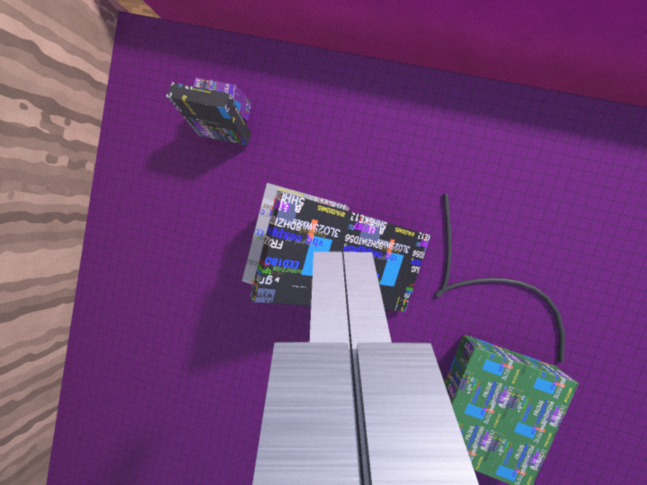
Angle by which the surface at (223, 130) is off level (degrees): 73
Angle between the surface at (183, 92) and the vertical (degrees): 73
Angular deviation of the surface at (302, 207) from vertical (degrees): 51
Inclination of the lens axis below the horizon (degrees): 81
